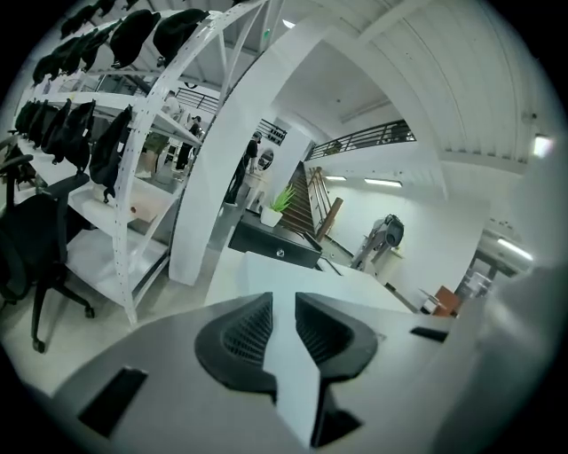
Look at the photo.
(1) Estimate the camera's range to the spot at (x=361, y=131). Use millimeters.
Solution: 3351 mm
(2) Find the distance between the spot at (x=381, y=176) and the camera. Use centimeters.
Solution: 328.2 cm
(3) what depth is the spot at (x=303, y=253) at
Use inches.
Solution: 14.5 in
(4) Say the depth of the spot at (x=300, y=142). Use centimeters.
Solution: 290.9 cm
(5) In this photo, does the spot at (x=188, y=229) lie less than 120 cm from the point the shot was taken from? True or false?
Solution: true
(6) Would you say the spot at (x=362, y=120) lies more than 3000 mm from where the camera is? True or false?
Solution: true
